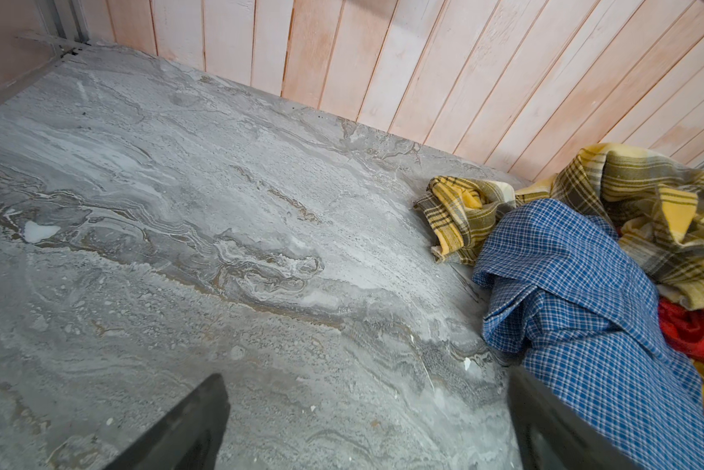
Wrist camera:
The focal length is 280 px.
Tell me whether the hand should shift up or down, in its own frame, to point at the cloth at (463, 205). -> down
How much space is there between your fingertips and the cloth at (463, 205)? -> 304 mm
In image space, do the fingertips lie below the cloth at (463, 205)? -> yes
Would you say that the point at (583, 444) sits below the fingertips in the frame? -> yes
